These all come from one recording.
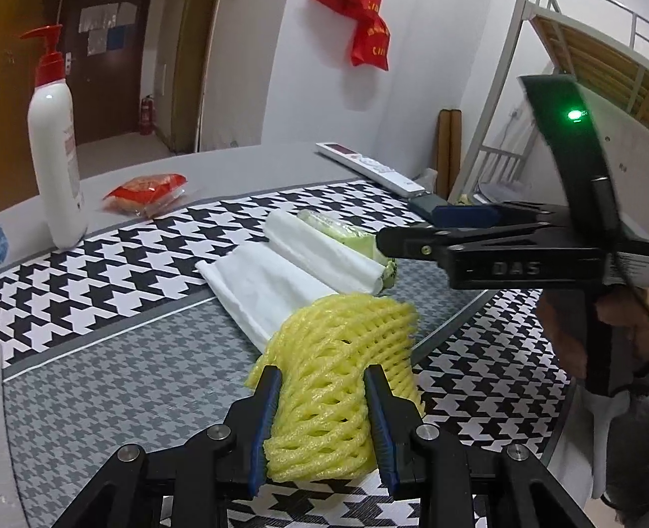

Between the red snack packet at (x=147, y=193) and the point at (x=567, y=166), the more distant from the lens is the red snack packet at (x=147, y=193).
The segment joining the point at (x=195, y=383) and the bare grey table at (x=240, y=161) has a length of 13.3 in.
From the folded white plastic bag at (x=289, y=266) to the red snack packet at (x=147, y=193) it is 6.8 in.
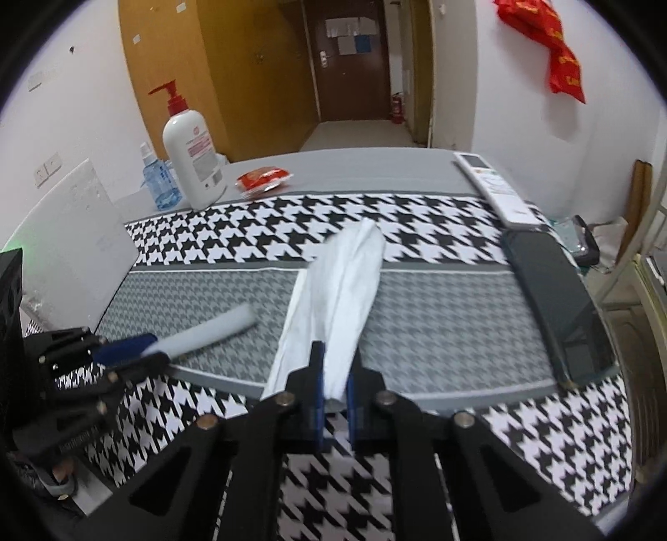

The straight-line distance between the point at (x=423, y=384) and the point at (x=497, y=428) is 2.4 in.
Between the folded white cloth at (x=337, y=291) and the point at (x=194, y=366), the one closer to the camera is the folded white cloth at (x=337, y=291).
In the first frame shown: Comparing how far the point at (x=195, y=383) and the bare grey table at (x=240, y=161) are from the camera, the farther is the bare grey table at (x=240, y=161).
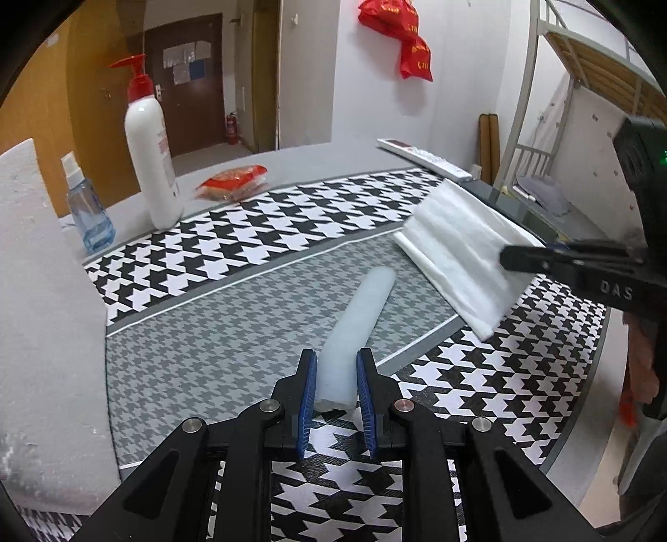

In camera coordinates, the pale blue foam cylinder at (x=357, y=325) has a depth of 5.8 in.
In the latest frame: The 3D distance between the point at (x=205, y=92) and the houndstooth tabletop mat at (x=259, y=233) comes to 144.3 in.
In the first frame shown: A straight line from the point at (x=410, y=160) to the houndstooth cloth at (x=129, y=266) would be 83.2 in long.
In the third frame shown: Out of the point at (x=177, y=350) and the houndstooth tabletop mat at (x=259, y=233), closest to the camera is the point at (x=177, y=350).
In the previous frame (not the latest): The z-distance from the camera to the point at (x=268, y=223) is 10.9 in.
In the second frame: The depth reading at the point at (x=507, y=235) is 8.2 in.
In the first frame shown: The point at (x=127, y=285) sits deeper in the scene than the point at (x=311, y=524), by 3.5 in.
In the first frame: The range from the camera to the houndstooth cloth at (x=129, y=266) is 8.1 in.
